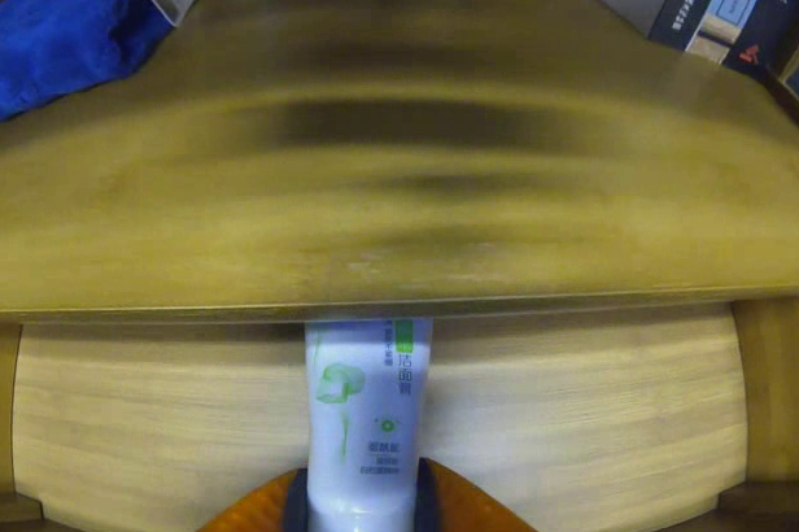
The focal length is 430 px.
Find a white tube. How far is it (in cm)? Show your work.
Location: (365, 356)
Endpoints: (310, 450), (417, 450)
Size in the image = 417 − 310 = 107 px
Real size ≈ 3.2 cm
Depth = focal length × real size ÷ size in the image = 430 × 3.2 ÷ 107 = 12.9 cm
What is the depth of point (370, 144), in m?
0.13
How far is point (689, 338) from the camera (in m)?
0.23
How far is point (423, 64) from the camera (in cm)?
14.7
